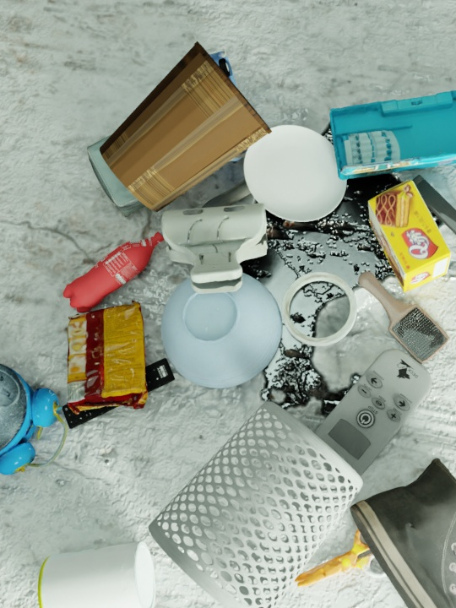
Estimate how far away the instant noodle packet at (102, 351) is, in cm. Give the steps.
Opposite edges: (108, 307), (108, 406)
Physical size parallel to the image plane ~ 12.0 cm
Size in the image = 406 - 307 = 99 px
Focal length ~ 770 px
Distance = focal length * physical size / size in the image = 770 * 12.0 / 99 = 93.3 cm
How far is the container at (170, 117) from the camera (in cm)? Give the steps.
Opposite edges: (106, 191), (238, 88)
Physical size parallel to the image plane ~ 19.8 cm
Size in the image = sqrt((238 - 106)**2 + (191 - 88)**2) = 167 px
Distance = focal length * physical size / size in the image = 770 * 19.8 / 167 = 91.3 cm
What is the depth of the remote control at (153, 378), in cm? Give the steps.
Opposite edges: (65, 419), (171, 368)
Physical size parallel to the image plane ~ 14.3 cm
Size in the image = sqrt((171 - 65)**2 + (419 - 368)**2) = 118 px
Distance = focal length * physical size / size in the image = 770 * 14.3 / 118 = 93.3 cm
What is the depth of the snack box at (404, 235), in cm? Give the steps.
Opposite edges: (387, 189), (432, 280)
Physical size parallel to the image plane ~ 12.3 cm
Size in the image = sqrt((432 - 387)**2 + (280 - 189)**2) = 102 px
Distance = focal length * physical size / size in the image = 770 * 12.3 / 102 = 92.9 cm
